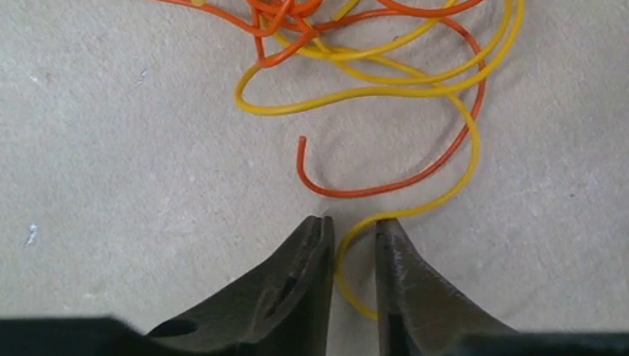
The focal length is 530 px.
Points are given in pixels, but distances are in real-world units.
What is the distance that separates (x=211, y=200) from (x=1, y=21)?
0.244 feet

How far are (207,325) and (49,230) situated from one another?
10.4cm

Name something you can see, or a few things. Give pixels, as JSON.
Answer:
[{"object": "loose yellow strand", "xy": [430, 201]}]

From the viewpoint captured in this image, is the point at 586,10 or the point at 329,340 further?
the point at 329,340

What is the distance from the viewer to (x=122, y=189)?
15.8 cm

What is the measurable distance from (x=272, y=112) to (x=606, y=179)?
0.10 metres

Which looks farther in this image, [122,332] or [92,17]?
[92,17]

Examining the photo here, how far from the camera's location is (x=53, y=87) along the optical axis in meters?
0.15

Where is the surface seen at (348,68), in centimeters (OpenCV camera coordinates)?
(1.0, -3.1, 14.5)

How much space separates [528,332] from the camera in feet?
0.51

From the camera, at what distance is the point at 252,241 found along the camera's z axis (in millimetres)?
158

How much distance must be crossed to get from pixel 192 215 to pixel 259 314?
0.08m

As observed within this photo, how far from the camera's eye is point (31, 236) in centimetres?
16.2

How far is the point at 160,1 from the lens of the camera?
0.15 metres

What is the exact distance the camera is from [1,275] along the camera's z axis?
16.4cm

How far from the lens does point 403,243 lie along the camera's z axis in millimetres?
115

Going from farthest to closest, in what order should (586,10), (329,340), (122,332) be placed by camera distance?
(329,340)
(586,10)
(122,332)

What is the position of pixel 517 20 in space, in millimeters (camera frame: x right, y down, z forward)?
(58, -45, 141)
